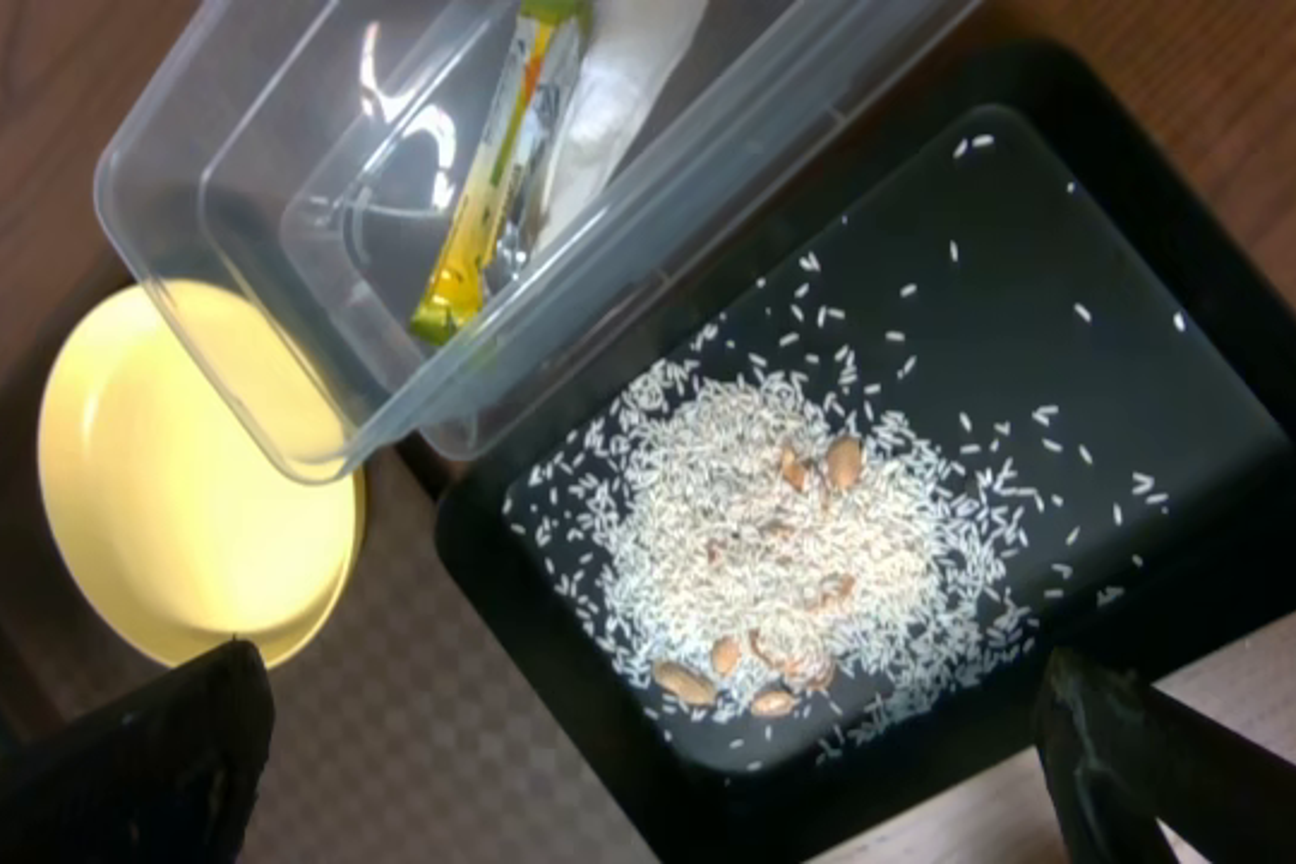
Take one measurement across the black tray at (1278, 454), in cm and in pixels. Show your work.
True span ~ 29.0 cm
Edges: (582, 748), (1240, 254)
Span in the image = sqrt((1240 - 582)**2 + (748 - 254)**2) = 823 px
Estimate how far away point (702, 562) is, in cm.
30.8
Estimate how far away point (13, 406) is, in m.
0.41
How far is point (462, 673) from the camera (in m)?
0.35
